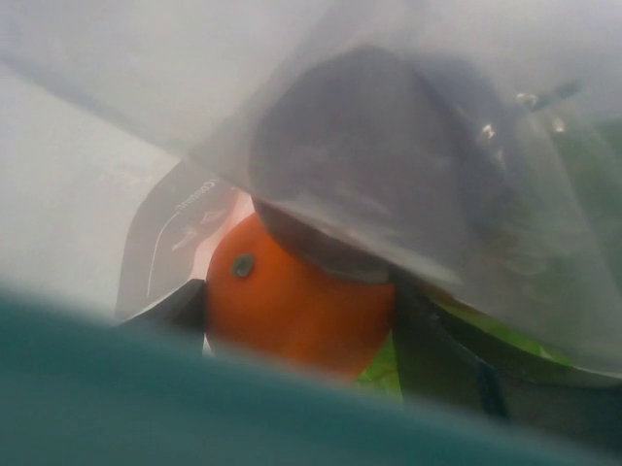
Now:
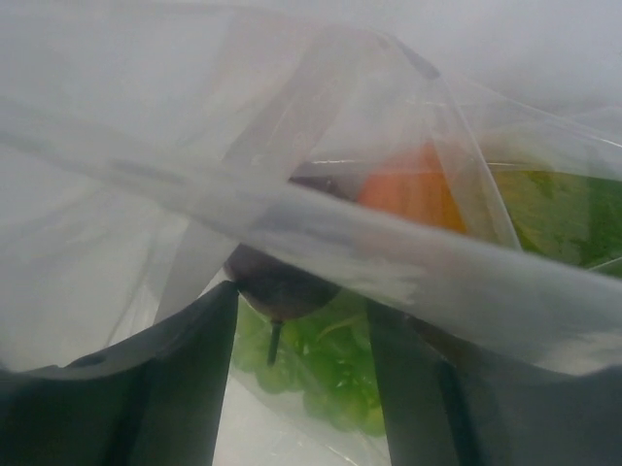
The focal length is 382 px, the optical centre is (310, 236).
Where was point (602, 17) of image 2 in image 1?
out of view
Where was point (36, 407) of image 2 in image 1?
on the gripper
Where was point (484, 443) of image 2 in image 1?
on the gripper
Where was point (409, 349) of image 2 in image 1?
on the gripper
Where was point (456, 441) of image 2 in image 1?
on the gripper
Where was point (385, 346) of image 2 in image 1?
on the gripper
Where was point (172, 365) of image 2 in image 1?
on the gripper
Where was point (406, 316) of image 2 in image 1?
on the gripper
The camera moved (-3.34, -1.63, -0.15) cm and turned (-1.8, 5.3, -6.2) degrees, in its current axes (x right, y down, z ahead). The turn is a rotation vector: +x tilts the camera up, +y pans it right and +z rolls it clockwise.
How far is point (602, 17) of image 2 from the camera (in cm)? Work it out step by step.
Match in image 1: out of view, so can't triangulate
Estimated depth ≈ 14.2 cm
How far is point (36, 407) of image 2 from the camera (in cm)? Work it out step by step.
Match in image 1: it moves with the camera, so can't triangulate
Estimated depth ≈ 4.3 cm
